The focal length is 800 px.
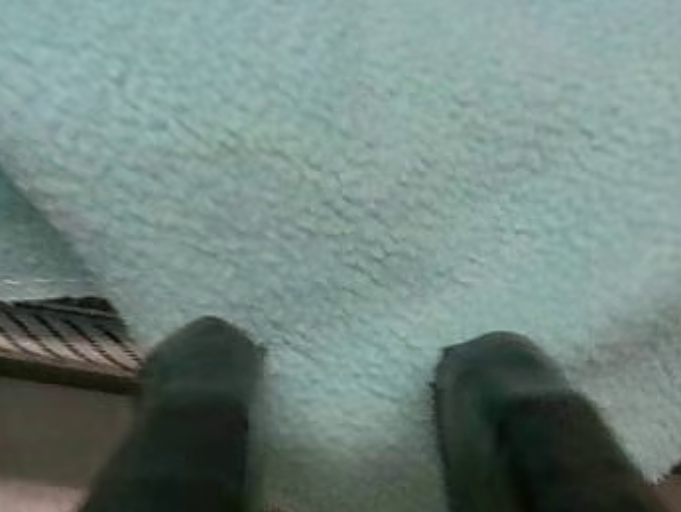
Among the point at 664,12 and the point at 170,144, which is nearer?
the point at 170,144

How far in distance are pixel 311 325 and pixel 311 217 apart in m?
0.014

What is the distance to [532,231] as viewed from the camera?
0.359ft

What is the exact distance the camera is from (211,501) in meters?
0.063

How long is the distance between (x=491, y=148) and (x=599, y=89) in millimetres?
18

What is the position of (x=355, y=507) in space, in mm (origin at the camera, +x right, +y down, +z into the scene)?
(2, 33, 105)

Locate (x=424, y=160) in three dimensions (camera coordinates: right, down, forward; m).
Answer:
(0.011, -0.012, 0.107)

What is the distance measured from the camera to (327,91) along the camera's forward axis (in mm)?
105

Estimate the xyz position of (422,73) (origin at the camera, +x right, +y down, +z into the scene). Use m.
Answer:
(0.011, -0.024, 0.110)

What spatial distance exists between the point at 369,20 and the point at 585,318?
4.9 cm

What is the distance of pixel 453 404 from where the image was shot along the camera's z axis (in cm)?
8.8

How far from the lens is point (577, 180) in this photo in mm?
111

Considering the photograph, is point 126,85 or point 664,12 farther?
point 664,12

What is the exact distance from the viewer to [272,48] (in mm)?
105

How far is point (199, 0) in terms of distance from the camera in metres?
0.105

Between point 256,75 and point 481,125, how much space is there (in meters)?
0.030

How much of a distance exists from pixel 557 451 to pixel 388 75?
5.7 centimetres

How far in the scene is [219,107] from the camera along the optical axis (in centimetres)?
10.0

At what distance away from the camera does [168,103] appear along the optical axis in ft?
0.323

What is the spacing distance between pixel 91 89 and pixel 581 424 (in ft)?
0.218
